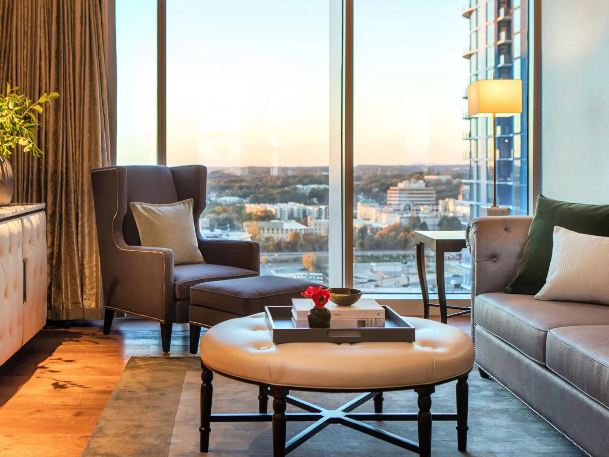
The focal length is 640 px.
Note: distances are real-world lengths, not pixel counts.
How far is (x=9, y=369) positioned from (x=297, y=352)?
2.07 m

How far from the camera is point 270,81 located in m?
4.75

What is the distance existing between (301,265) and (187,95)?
1.51 metres

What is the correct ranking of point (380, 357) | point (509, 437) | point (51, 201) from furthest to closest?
point (51, 201) > point (509, 437) > point (380, 357)

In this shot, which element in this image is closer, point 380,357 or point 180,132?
point 380,357

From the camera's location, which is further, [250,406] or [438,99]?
[438,99]

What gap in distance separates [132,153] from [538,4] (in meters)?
3.18

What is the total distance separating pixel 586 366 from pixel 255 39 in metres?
3.49

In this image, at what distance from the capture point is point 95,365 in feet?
11.2

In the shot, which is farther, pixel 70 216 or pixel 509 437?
pixel 70 216

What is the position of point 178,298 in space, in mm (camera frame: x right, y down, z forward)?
(-710, 396, 3641)

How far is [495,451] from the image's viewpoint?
90.2 inches

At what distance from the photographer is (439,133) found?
480cm

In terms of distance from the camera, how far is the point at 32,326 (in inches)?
142

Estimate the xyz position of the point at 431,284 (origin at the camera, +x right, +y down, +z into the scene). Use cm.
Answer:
(96, 42, 486)

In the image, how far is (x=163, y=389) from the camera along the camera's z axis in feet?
9.81

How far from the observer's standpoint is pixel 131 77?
4611mm

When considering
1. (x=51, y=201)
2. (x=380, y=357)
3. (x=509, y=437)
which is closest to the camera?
(x=380, y=357)

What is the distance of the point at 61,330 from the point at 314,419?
8.30ft

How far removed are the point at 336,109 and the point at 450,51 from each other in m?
0.95

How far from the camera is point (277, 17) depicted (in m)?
4.75

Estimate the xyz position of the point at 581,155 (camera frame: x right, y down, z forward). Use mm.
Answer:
(1845, -483, 4287)

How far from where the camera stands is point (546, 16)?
4.72 metres
